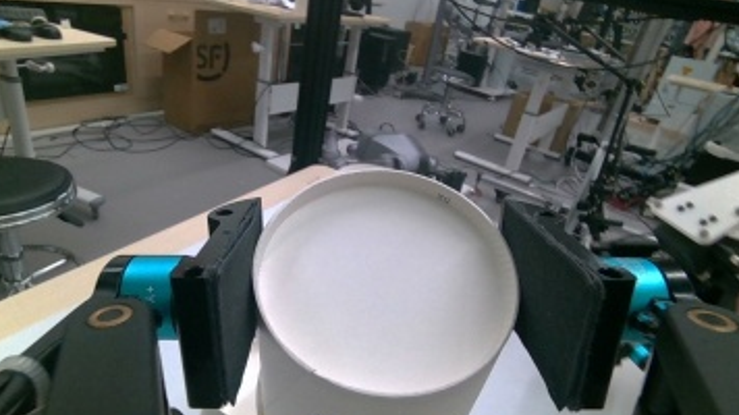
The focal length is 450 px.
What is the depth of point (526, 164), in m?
3.071
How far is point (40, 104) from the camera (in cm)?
225.5
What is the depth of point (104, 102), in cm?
250.9
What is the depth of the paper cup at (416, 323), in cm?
8.5
